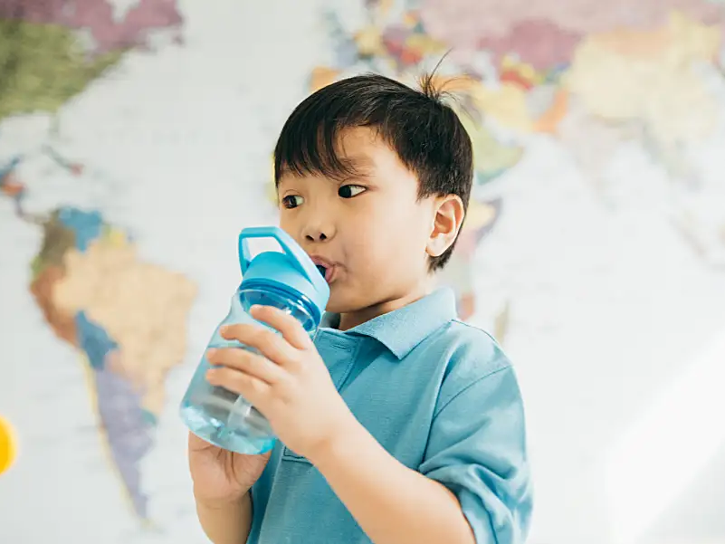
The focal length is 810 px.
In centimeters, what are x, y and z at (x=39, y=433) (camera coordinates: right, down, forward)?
(-63, 32, 158)

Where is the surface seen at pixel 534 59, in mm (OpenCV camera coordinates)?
(395, -489, 1879)

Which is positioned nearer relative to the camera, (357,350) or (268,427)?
(268,427)

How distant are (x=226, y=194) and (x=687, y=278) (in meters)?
1.07

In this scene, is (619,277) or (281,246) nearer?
(281,246)

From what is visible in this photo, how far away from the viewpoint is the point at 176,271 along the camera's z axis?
5.47 feet

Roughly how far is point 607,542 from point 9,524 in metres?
1.25

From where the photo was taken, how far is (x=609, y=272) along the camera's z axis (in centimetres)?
187

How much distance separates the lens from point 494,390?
1.97ft

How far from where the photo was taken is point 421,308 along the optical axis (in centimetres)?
69

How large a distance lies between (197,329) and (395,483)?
3.98ft

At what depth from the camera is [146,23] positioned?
1689 mm

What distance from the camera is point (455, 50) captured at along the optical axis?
184 centimetres

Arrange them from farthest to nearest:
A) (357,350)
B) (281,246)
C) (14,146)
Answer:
(14,146) → (357,350) → (281,246)

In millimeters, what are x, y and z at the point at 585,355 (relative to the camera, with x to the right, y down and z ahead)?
(501, 187, 1839)

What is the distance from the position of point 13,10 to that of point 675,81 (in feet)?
4.83

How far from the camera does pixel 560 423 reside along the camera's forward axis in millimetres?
1818

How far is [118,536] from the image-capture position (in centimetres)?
161

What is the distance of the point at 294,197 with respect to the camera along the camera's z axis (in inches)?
27.9

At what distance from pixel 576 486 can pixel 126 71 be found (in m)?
1.31

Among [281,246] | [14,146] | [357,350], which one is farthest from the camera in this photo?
[14,146]

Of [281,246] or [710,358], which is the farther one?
[710,358]

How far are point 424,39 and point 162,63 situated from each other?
0.58 metres
